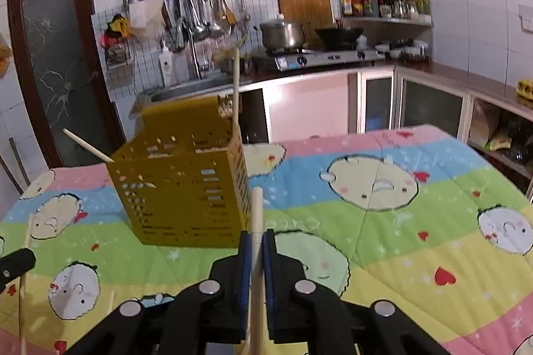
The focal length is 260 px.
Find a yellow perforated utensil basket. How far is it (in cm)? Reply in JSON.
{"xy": [181, 175], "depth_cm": 26.0}
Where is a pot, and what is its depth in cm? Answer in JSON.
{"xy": [280, 34], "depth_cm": 124.1}
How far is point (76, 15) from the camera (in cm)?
108.0
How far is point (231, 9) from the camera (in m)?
1.39
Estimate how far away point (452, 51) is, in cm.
132.9
